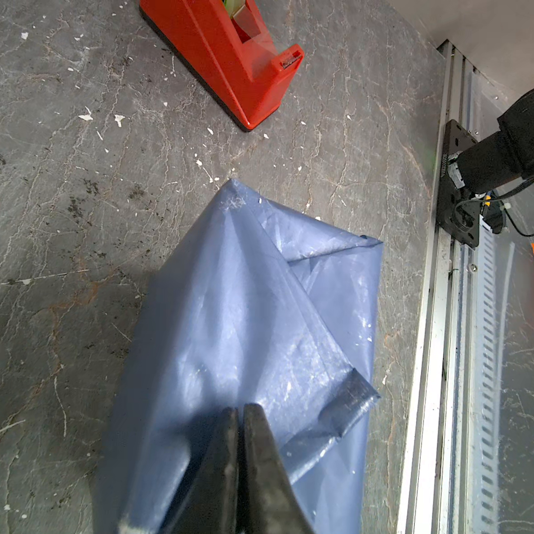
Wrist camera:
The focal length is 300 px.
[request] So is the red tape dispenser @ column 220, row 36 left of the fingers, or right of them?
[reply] For the red tape dispenser @ column 220, row 36, it's left.
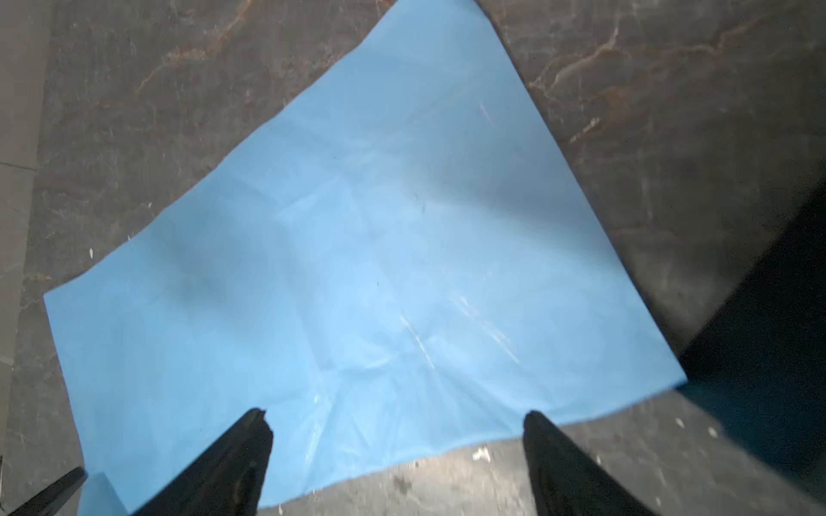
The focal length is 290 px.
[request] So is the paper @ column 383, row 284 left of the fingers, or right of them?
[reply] For the paper @ column 383, row 284, it's left.
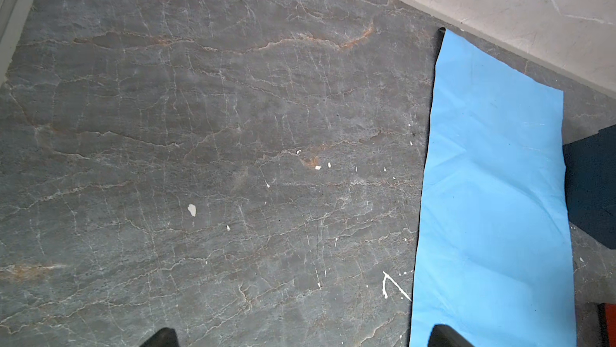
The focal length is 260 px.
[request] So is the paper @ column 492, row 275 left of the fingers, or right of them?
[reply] For the paper @ column 492, row 275, it's right.
